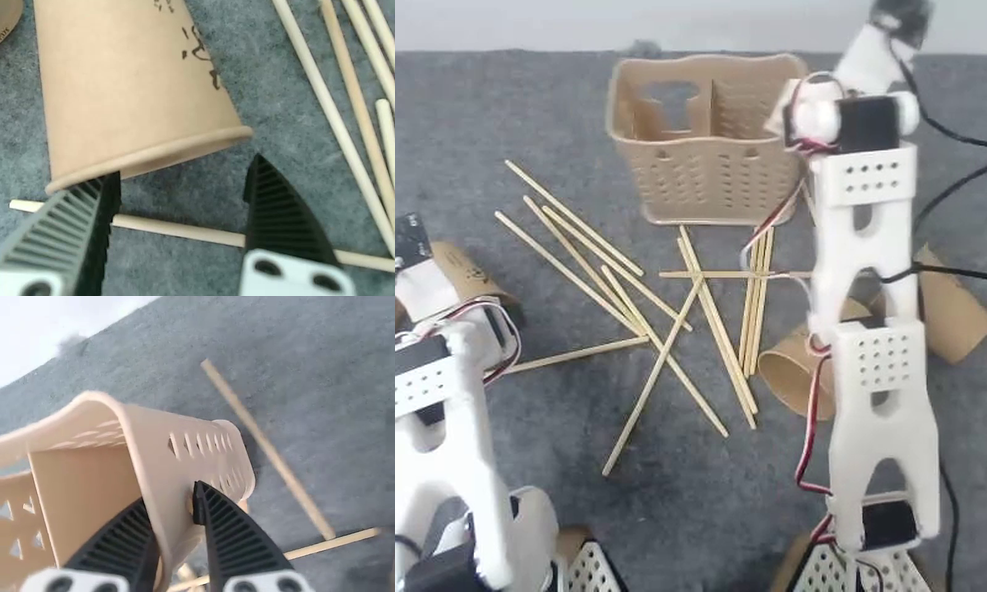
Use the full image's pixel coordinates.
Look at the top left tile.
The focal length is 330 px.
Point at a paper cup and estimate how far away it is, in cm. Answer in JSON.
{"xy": [117, 68], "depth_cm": 10.1}
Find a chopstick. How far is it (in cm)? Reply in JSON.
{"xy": [175, 231], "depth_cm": 16.0}
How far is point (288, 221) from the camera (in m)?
0.09
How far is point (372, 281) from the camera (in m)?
0.16
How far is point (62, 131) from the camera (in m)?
0.11
